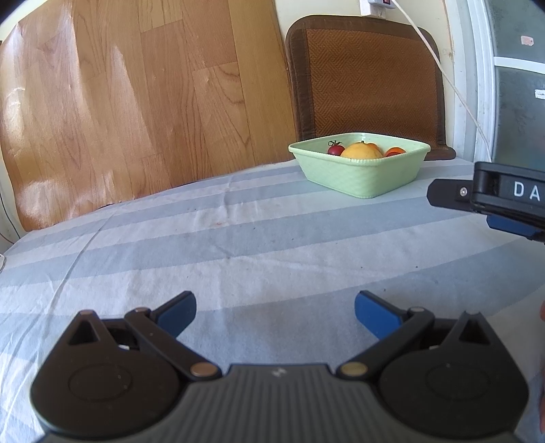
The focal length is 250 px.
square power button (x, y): can't see any square power button
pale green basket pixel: (361, 177)
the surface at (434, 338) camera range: 8 centimetres
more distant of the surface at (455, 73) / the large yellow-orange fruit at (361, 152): the surface at (455, 73)
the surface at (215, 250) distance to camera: 24 centimetres
